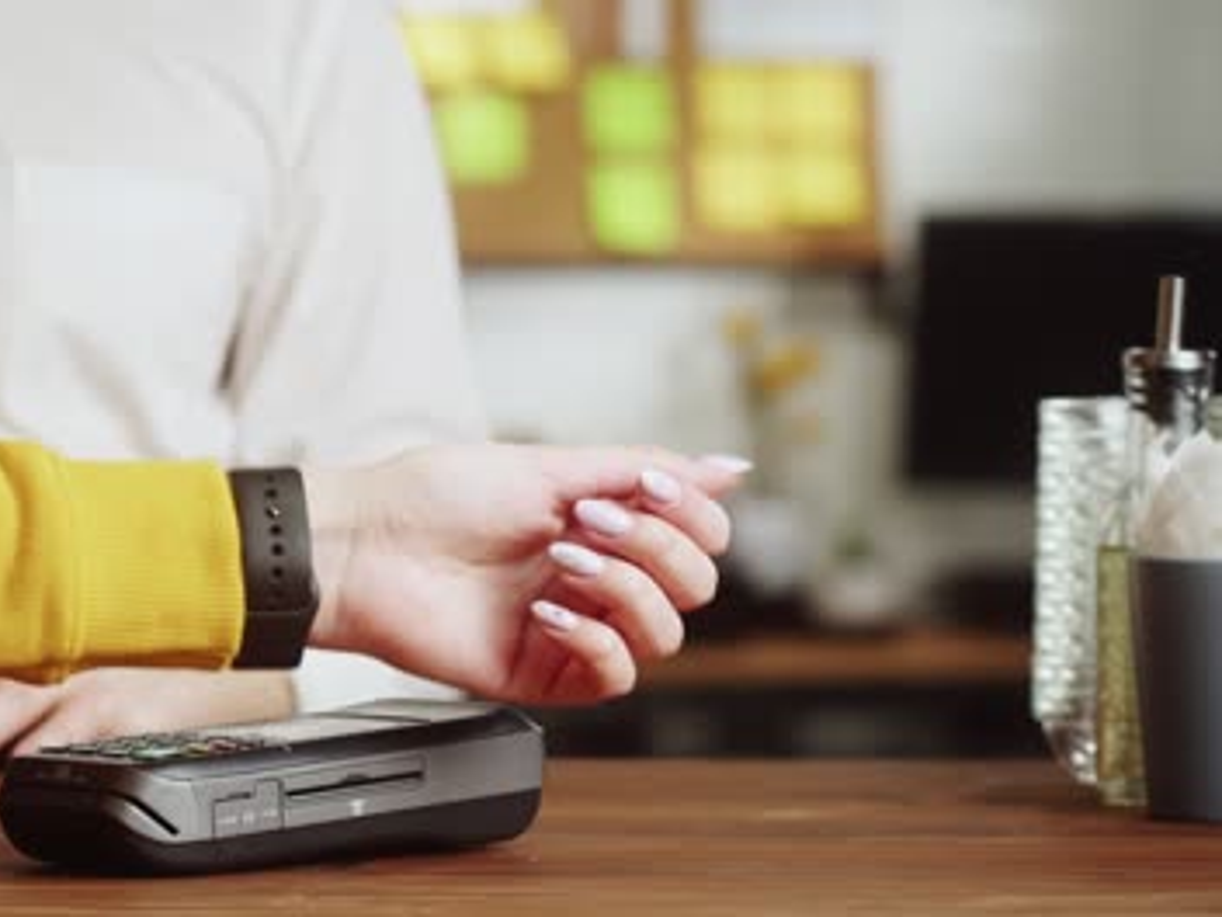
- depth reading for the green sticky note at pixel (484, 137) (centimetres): 354
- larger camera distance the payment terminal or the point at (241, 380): point at (241, 380)
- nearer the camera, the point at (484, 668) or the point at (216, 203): point at (484, 668)
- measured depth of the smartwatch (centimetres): 133
